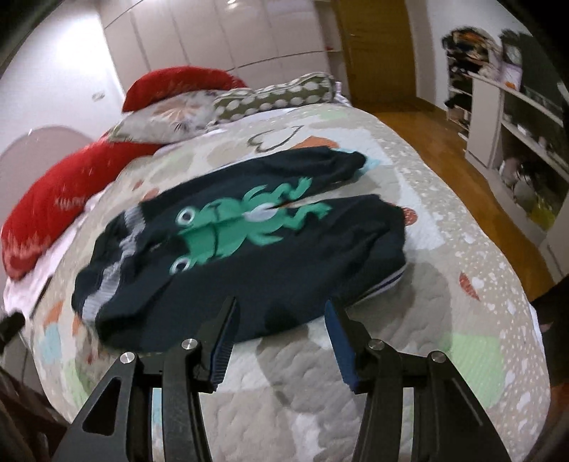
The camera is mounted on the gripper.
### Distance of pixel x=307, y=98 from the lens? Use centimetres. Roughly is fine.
Somewhere near 57 cm.

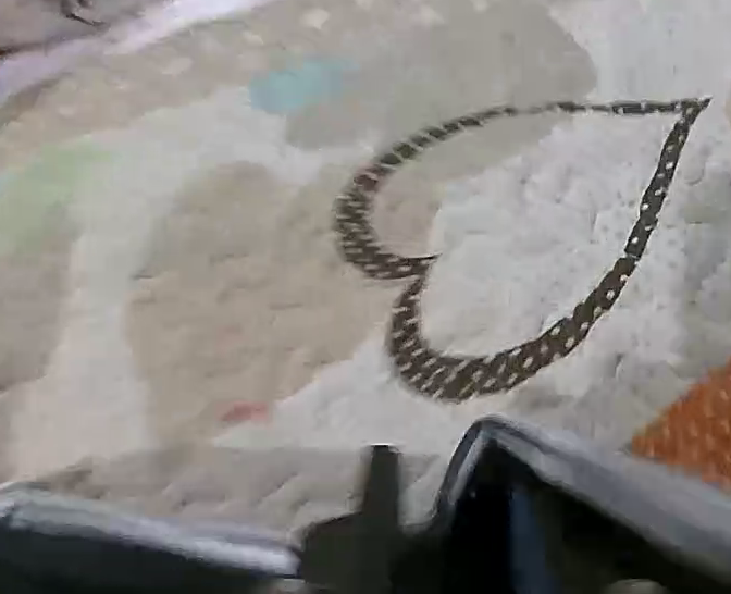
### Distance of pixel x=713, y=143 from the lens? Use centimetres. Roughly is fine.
Somewhere near 18 cm.

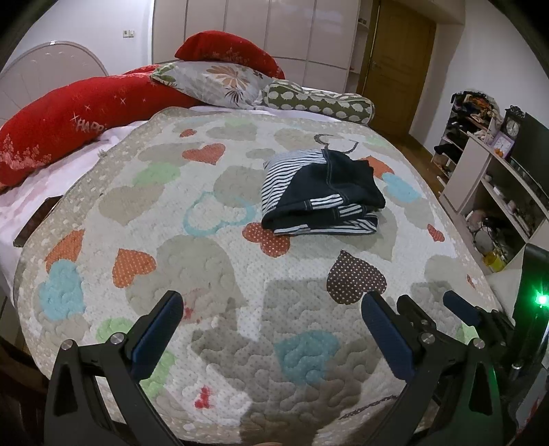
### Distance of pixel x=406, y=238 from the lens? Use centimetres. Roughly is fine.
Somewhere near 28 cm.

